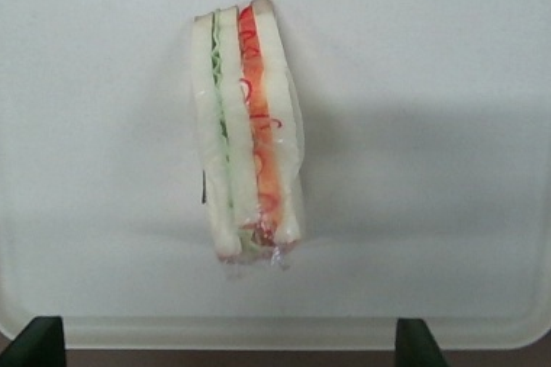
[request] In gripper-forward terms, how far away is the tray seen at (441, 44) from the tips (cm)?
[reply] Approx. 18.0 cm.
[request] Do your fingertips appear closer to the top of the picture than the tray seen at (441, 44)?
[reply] No.
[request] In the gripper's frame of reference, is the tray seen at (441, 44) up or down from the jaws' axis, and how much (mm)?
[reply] The gripper should go 83 mm up.
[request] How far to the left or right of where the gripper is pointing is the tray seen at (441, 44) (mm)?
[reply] Looks like 110 mm to the right.
